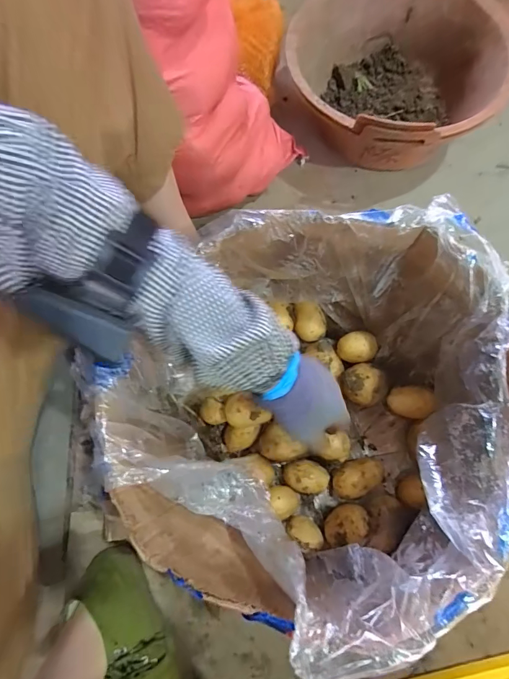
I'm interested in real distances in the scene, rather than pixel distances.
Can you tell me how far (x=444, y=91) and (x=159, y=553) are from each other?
37.54 inches

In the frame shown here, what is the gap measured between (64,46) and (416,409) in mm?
575

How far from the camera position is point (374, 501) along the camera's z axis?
52.6cm

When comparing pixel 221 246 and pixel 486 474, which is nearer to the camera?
pixel 486 474

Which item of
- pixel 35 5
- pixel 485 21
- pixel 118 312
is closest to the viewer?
pixel 118 312

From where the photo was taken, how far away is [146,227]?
0.272 m

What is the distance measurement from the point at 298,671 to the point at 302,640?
21mm

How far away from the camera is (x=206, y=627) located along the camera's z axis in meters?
0.539

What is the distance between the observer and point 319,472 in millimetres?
542

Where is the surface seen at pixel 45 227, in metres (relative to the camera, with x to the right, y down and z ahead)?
(-0.123, -0.066, 0.240)

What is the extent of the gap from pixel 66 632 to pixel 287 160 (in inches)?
31.79

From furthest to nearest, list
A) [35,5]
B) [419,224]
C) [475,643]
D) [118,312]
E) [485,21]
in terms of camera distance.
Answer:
[485,21], [475,643], [419,224], [35,5], [118,312]

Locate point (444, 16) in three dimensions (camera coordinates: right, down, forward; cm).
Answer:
(36.3, -60.3, 70.3)

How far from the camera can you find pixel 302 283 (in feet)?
1.836

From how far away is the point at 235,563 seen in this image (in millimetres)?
397

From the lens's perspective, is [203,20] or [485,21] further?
[485,21]

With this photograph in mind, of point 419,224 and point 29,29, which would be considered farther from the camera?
point 419,224

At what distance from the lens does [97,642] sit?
1.415 feet

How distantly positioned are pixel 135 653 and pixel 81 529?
200 millimetres

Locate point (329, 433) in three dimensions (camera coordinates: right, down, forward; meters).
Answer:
(0.116, 0.143, 0.541)

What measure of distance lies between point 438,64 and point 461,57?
4.7 cm

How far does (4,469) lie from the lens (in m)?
0.350

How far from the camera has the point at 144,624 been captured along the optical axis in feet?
1.592
